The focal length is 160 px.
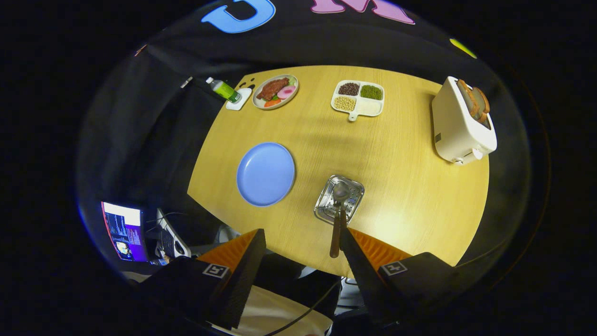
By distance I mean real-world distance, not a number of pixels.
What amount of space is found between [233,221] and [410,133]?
0.640 meters

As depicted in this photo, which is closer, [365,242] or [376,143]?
[365,242]

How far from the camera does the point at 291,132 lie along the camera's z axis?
479 mm

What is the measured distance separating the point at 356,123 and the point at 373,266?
0.414 metres

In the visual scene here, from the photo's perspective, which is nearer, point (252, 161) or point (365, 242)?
point (365, 242)

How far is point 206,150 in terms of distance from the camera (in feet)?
2.113

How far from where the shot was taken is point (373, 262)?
0.075 meters

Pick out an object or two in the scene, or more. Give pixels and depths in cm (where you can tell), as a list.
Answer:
- white toaster (461, 122)
- round wooden table (405, 186): 31.2 cm
- screen (124, 231)
- white coaster (244, 95): 63.4 cm
- wire cutlery holder (324, 205)
- blue plate (265, 173): 46.7 cm

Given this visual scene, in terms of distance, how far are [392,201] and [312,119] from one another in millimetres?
350

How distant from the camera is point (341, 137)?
0.411m

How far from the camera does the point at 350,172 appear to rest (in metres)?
0.377

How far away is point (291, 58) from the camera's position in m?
0.556

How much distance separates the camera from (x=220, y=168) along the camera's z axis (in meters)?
0.568

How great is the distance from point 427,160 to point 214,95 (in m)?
1.297

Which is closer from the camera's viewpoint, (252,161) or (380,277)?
(380,277)

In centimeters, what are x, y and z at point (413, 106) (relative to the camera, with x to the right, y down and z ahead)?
(34.8, -22.2, 34.2)

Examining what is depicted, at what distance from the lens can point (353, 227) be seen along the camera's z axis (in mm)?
335

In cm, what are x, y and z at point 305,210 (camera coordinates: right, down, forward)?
(1.9, 12.9, 39.4)
